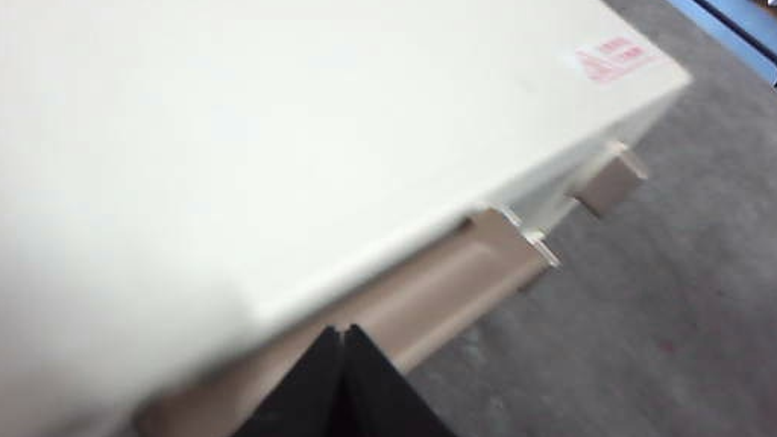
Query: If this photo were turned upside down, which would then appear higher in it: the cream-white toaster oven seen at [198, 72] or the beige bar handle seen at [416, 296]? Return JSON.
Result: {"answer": "the beige bar handle"}
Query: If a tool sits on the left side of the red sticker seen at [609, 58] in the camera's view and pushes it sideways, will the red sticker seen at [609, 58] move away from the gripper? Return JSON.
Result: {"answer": "yes"}
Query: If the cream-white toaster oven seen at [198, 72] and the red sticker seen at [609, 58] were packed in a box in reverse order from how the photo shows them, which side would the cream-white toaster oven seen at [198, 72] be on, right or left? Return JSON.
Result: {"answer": "right"}
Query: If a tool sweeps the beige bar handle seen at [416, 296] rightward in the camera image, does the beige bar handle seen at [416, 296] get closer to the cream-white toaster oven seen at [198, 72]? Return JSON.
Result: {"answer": "no"}
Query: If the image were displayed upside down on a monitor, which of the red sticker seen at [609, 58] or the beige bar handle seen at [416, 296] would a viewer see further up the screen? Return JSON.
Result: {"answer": "the beige bar handle"}
